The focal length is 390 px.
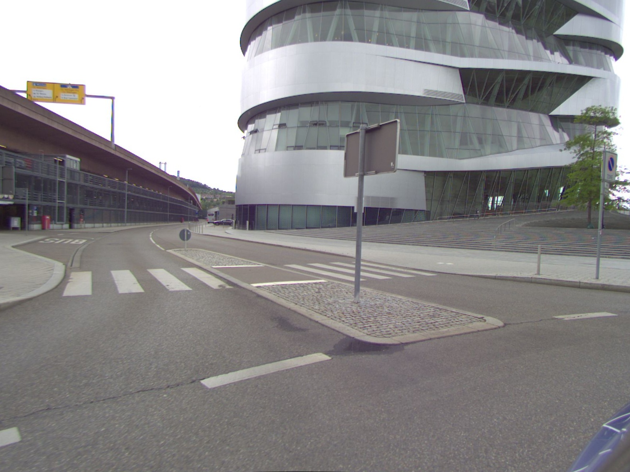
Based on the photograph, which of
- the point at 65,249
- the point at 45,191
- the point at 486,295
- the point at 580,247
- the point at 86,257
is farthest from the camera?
the point at 45,191

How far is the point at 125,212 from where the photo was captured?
56796 millimetres

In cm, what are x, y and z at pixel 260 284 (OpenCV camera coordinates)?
(-133, 113, 947)

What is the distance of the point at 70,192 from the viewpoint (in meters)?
45.2

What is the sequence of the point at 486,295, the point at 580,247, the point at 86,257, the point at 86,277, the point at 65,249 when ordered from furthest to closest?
the point at 580,247 > the point at 65,249 > the point at 86,257 > the point at 86,277 > the point at 486,295

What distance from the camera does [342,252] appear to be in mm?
17974

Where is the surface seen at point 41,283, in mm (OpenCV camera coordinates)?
(-6143, 1027, 8593)

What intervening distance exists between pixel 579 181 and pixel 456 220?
14.7m

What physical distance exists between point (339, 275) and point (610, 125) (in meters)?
43.5

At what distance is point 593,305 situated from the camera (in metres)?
8.24

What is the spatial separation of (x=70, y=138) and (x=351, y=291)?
49851 mm

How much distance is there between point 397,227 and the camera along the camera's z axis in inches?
1852

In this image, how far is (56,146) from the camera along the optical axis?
1892 inches

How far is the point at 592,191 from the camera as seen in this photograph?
42.6 m

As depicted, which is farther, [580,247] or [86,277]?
[580,247]

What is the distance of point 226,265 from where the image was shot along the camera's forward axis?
42.4 feet

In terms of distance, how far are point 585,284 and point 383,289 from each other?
244 inches

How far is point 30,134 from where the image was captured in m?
42.6

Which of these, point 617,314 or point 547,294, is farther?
point 547,294

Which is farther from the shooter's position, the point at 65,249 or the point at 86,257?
the point at 65,249

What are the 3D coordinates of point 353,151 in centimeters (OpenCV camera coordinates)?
(80, -172, 826)

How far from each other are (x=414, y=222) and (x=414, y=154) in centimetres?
969

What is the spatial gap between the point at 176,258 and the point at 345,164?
9.22 metres
